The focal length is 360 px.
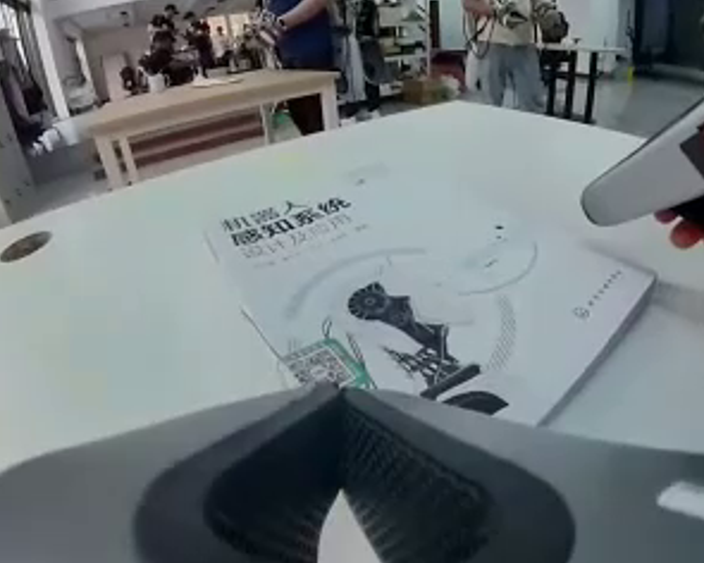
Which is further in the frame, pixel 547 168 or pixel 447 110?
pixel 447 110

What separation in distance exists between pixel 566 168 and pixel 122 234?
17.77 inches

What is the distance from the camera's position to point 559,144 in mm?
410

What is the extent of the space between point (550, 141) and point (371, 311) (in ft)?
1.267

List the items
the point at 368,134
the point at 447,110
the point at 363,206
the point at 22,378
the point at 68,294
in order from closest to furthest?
the point at 22,378 → the point at 68,294 → the point at 363,206 → the point at 368,134 → the point at 447,110

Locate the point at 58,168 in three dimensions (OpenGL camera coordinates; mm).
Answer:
(-3153, 1099, -3039)

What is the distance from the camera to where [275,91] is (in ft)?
4.176

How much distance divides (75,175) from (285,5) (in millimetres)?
2849

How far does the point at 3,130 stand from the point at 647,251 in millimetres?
3947

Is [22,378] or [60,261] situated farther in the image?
[60,261]

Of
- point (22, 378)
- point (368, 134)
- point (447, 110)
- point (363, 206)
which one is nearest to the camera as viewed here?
point (22, 378)

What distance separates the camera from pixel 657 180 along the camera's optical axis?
0.136 metres

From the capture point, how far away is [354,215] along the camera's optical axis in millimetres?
285

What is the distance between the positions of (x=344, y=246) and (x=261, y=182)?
165mm

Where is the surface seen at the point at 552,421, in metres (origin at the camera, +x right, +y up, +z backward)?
(0.081, -0.059, -0.138)

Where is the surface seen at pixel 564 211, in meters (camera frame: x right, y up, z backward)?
(0.175, 0.053, -0.271)

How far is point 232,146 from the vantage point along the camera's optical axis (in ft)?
11.203

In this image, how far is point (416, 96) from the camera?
13.497 feet

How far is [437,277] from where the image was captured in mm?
213

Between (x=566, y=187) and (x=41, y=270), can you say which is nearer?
(x=41, y=270)

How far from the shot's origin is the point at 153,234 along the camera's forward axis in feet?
0.930

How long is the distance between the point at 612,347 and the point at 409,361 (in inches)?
4.01

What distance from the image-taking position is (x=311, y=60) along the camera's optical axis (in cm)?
168.0
